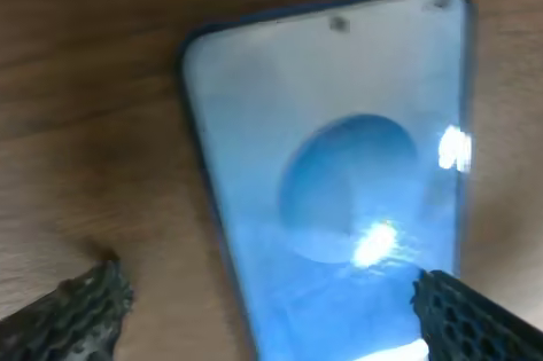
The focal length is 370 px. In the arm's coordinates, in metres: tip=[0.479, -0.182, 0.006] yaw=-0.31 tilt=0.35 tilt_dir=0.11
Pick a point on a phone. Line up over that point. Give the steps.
Phone: at (326, 84)
Where the gripper would land: (261, 263)
Error right in the image: about 0.017 m
Error up in the image: about 0.049 m
Image right, in the arm's axes = (cos(yaw), sin(yaw)) = (cos(-0.31), sin(-0.31)) = (0.952, -0.305)
Image up, in the arm's axes = (-sin(yaw), cos(yaw)) = (0.305, 0.952)
Move = error right * image right + error up * image up = 0.017 * (0.952, -0.305) + 0.049 * (0.305, 0.952) = (0.031, 0.041) m
Target = tip + move = (0.479, -0.182) + (0.031, 0.041) = (0.510, -0.141) m
Distance to move = sqrt(0.031^2 + 0.041^2) = 0.051 m
Lined up to begin with (within 0.02 m)? 0.051 >= 0.02, so no
